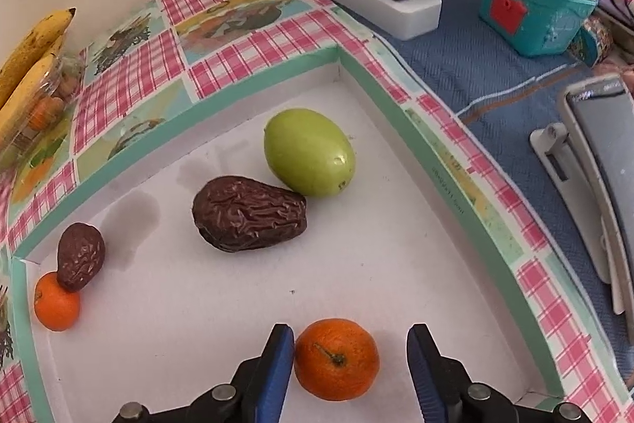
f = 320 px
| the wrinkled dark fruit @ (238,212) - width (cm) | 3.3 |
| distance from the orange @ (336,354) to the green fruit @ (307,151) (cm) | 8.6 |
